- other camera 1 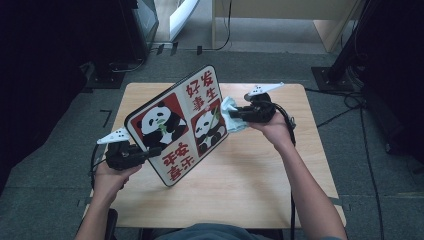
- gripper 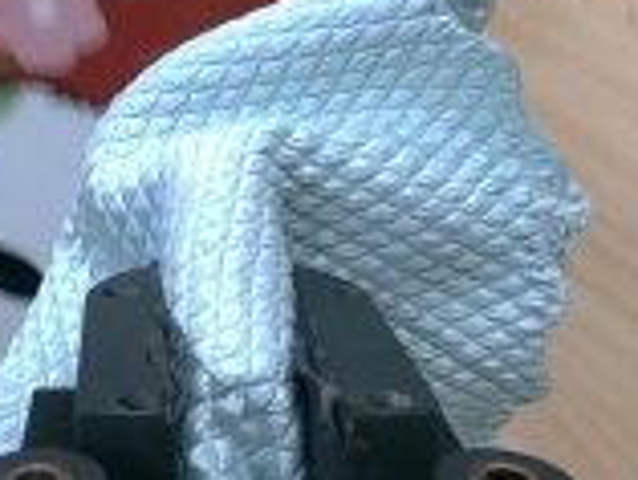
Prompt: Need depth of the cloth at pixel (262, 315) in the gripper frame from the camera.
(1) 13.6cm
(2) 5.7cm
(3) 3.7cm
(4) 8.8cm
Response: 4

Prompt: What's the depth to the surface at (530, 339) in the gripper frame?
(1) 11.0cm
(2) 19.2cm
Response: 1

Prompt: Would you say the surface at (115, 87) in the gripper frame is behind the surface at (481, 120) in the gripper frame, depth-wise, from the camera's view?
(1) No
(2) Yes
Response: 2

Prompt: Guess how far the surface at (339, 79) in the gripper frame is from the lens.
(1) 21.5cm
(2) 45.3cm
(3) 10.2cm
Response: 3

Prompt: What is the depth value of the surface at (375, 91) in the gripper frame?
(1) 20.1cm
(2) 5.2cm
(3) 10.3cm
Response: 3

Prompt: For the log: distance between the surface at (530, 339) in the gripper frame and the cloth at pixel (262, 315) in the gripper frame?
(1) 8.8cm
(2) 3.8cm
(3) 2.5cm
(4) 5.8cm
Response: 2

